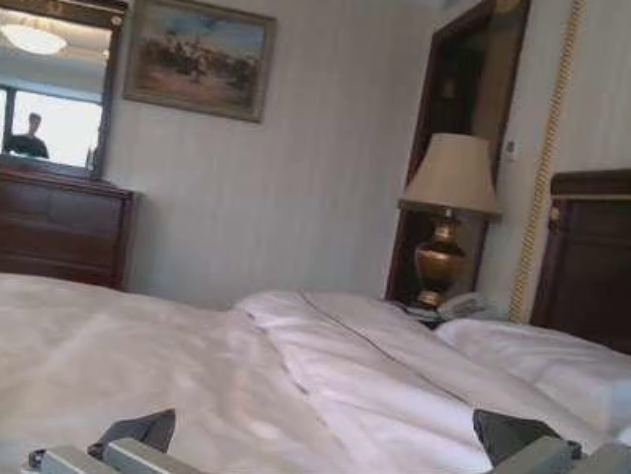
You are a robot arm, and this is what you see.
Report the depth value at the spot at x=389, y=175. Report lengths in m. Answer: 3.93 m.
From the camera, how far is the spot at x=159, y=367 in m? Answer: 0.99 m.
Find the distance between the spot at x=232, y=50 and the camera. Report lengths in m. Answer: 3.69 m.
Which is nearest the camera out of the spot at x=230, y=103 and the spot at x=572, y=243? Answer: The spot at x=572, y=243.
